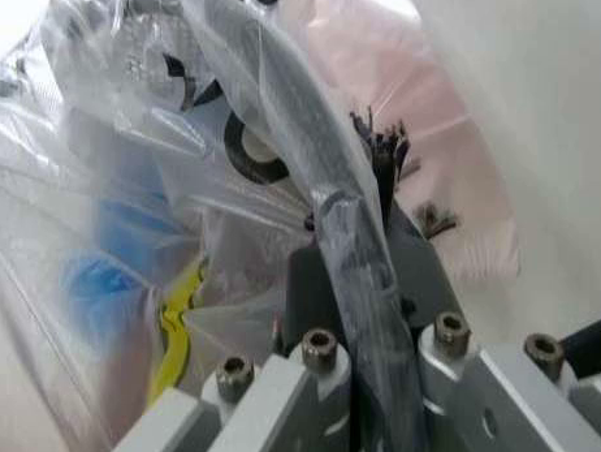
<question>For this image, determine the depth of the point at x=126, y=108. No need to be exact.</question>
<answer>around 6 inches</answer>
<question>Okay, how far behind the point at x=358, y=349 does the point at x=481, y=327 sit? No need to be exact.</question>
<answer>around 14 inches</answer>
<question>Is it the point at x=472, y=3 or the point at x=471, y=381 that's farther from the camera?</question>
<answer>the point at x=472, y=3</answer>
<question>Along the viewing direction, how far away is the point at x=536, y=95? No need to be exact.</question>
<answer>around 14 inches</answer>
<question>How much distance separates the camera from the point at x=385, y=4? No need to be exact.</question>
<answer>around 11 inches</answer>
